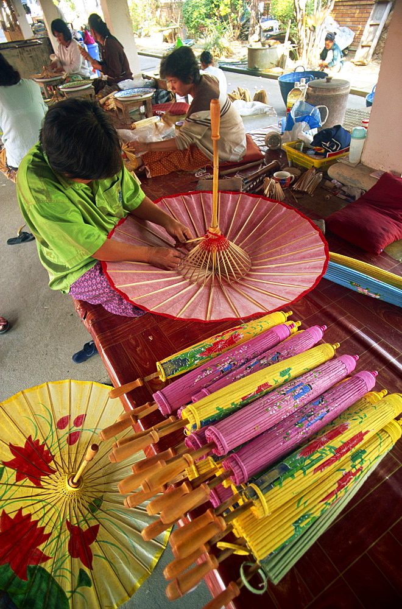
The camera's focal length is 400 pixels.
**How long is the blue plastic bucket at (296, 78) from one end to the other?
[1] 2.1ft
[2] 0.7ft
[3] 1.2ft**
[3] 1.2ft

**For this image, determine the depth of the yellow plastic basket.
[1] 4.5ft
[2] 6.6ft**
[2] 6.6ft

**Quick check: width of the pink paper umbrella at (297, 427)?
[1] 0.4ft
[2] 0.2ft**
[2] 0.2ft

